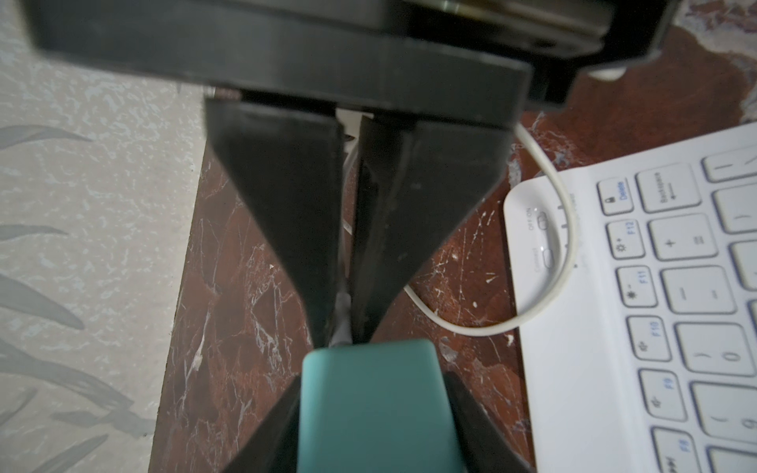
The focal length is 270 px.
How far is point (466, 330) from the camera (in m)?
0.135
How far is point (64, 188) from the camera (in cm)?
35.1
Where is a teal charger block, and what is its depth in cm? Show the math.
Location: (377, 422)
Edges: (300, 406), (449, 406)
Size in the image = 449 - 300 = 149 px
Real size: about 3.8 cm
Depth = focal length * real size / size in the image = 270 * 3.8 / 149 = 6.9 cm
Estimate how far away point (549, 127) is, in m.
0.130
